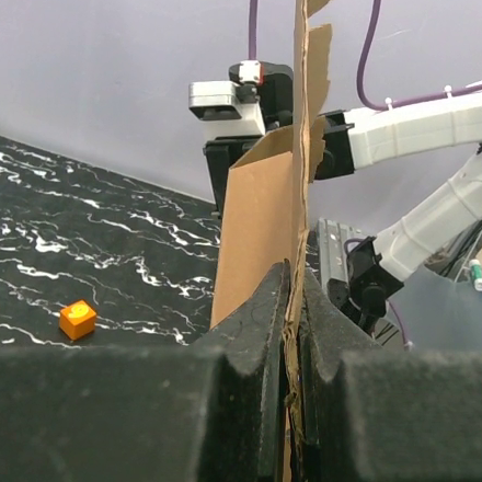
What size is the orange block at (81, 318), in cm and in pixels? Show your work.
Actual size ≈ 4.0 cm
Opposite edges: (62, 328), (94, 312)
Apparent size = √((94 − 62)² + (328 − 312)²) = 36 px
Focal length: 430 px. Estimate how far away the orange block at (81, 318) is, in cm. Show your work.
Depth = focal length × actual size / apparent size = 430 × 4.0 / 36 = 47.8 cm
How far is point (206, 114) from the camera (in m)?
0.396
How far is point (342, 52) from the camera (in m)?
0.728
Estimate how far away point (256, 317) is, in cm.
9.6
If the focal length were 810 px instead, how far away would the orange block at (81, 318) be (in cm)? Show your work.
Depth = focal length × actual size / apparent size = 810 × 4.0 / 36 = 90.0 cm
